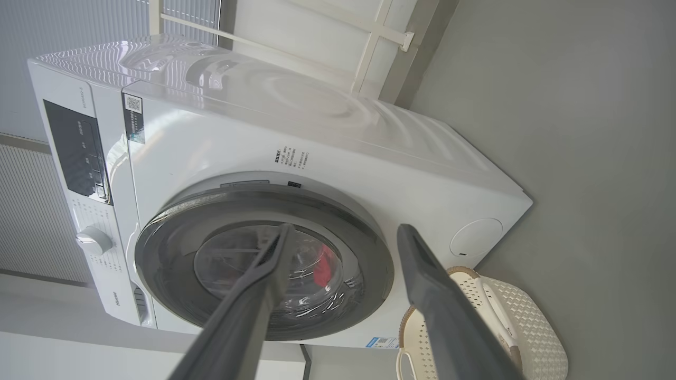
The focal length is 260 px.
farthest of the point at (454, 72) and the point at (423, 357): the point at (454, 72)
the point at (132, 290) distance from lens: 21.3 in
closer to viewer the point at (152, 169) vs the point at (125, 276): the point at (152, 169)
